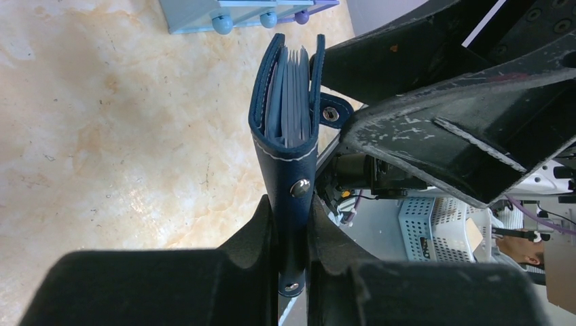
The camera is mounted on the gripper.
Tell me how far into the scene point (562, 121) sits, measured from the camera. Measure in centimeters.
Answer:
Around 11.2 cm
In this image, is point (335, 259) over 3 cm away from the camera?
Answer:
Yes
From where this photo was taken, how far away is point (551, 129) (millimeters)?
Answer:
Around 115 mm
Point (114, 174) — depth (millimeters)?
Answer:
Around 230 mm
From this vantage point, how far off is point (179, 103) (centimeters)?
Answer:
Around 27.9 cm
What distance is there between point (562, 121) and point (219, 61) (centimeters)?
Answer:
Around 29.3 cm
